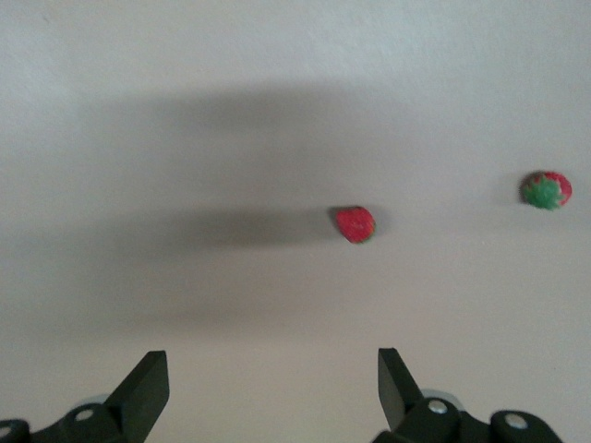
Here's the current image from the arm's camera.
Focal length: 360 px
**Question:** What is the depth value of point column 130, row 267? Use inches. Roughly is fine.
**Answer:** 15 in

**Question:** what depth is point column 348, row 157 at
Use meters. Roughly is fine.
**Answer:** 0.31 m

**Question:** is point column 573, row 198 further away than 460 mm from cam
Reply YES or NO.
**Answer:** NO

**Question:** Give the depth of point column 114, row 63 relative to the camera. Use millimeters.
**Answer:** 293 mm

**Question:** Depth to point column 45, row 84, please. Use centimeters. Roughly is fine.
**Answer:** 30 cm

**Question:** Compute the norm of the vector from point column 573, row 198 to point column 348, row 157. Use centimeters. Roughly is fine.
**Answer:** 21 cm

